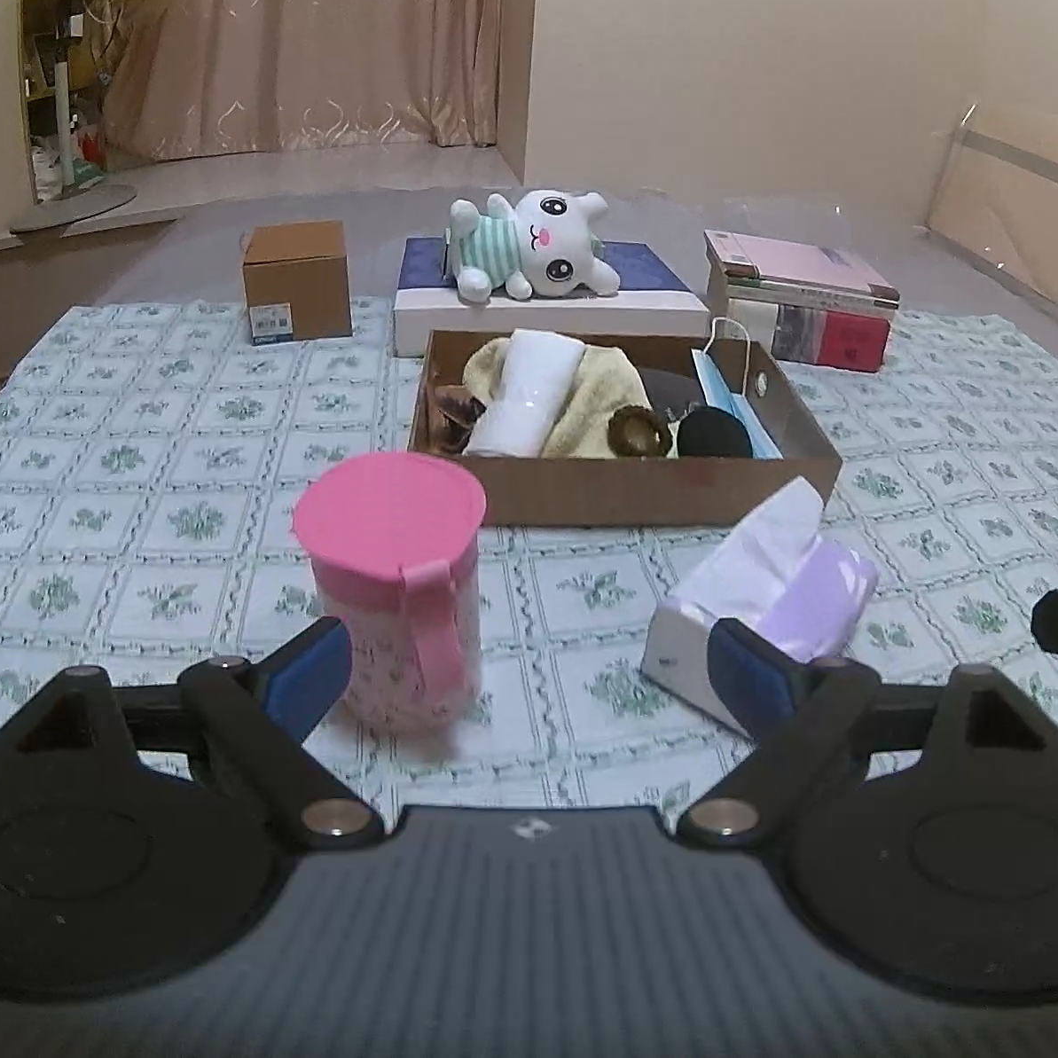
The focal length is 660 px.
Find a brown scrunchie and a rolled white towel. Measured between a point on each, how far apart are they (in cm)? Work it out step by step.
Brown scrunchie: pixel (641, 434), depth ≈ 53.3 cm
Rolled white towel: pixel (526, 388), depth ≈ 49.2 cm
Offset across the image ≈ 9.9 cm
Depth offset = 53.3 - 49.2 = 4.1 cm
Total distance = sqrt(offset across the image^2 + depth offset^2) = sqrt(9.9^2 + 4.1^2) = 10.7 cm
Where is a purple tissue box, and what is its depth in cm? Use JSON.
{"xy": [771, 605], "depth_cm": 34.3}
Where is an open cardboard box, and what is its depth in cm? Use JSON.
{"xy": [662, 489], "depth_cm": 47.9}
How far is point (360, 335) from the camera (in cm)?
75.4
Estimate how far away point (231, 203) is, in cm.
126.1
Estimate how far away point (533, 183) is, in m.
1.475
